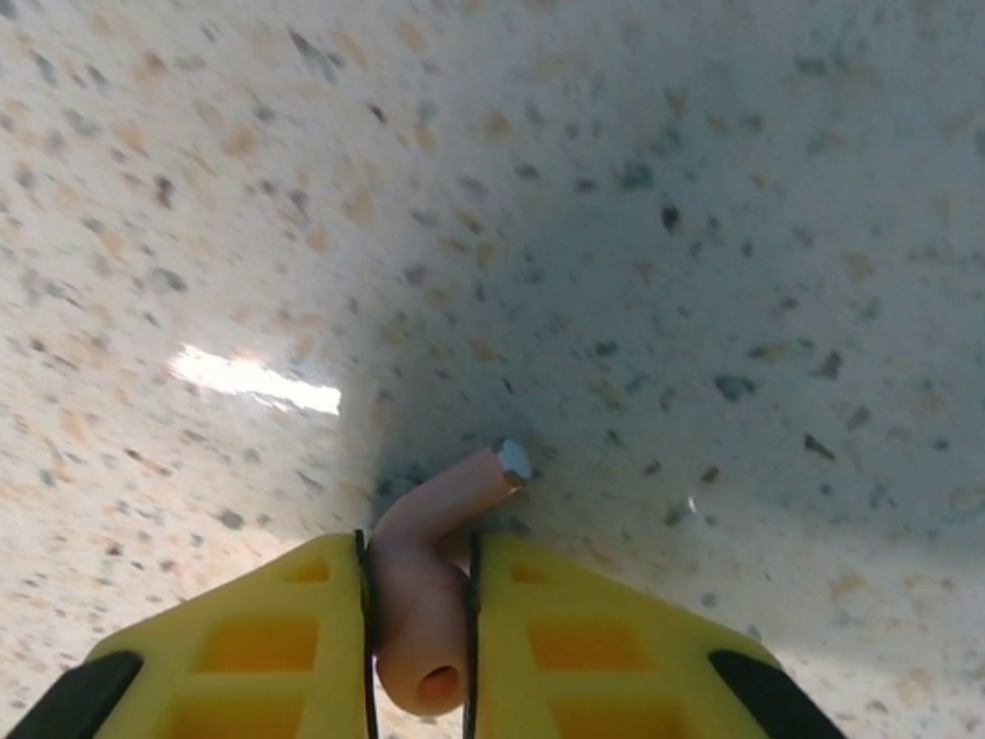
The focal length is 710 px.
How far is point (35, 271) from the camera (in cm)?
9.6
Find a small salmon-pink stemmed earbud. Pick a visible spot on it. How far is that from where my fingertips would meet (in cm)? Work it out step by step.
Where the fingertips would meet: pixel (421, 575), depth ≈ 9.3 cm
Small salmon-pink stemmed earbud: pixel (422, 635), depth ≈ 8.1 cm
Ahead = object depth − fingertip depth = 8.1 − 9.3 = -1.2 cm
Right of the fingertips ≈ 0.0 cm
Down from the fingertips ≈ 0.2 cm
Total distance = √(ahead² + right² + down²) = √((-1.2)² + 0.0² + 0.2²) = 1.2 cm
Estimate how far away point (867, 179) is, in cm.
6.9
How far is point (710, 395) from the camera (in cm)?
8.0
